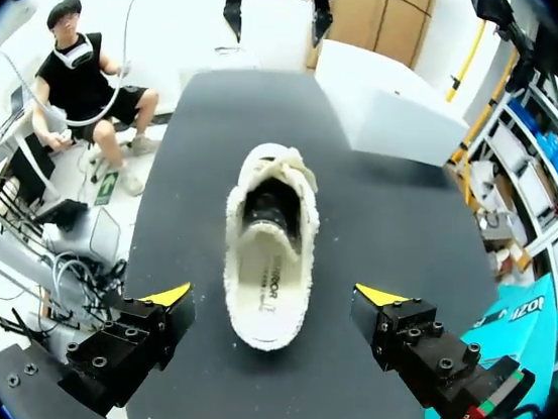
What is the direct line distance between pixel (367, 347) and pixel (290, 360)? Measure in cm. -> About 9.6 centimeters apart.
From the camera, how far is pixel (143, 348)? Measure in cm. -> 5.0 centimeters from the camera.
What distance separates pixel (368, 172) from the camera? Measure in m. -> Looks like 0.367 meters.
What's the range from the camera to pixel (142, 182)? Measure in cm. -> Approximately 116.1 centimeters.
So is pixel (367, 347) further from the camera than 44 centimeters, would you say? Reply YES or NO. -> NO.
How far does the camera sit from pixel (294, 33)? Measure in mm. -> 1037 millimeters, roughly.
